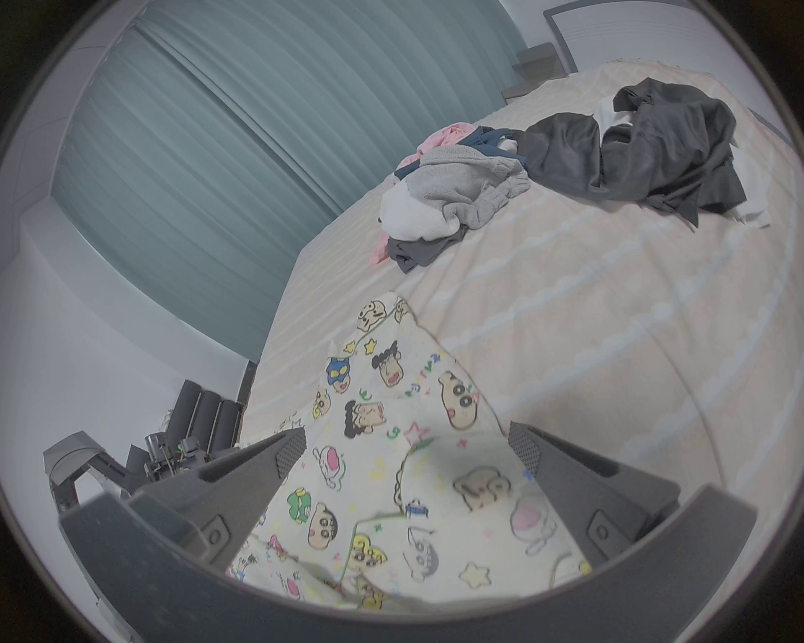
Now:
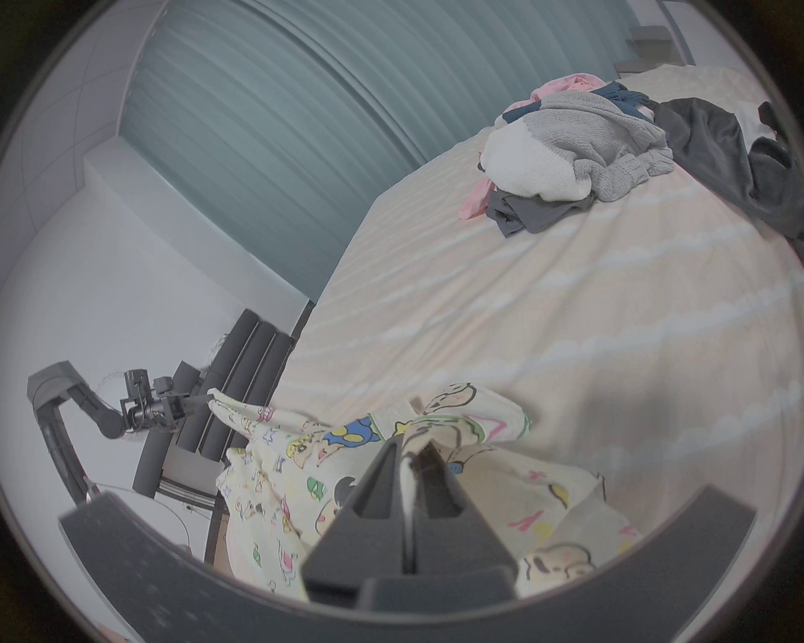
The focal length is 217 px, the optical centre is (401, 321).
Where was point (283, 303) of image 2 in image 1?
[223, 369]
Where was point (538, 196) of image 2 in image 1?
[421, 239]
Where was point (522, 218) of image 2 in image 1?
[413, 257]
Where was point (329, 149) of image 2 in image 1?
[251, 209]
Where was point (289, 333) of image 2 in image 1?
[234, 399]
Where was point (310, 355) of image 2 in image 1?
[265, 407]
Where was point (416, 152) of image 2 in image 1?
[331, 202]
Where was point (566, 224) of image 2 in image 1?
[446, 254]
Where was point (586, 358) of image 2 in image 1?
[464, 345]
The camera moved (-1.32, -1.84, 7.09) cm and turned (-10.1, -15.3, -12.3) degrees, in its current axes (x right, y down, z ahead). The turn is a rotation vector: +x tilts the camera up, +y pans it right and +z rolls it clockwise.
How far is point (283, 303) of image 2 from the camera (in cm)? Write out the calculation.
Match in image 1: (223, 369)
Lens distortion: too large to triangulate
Estimated depth ≈ 190.3 cm
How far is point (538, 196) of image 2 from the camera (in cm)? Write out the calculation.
Match in image 1: (421, 239)
Lens distortion: too large to triangulate
Estimated depth ≈ 21.0 cm
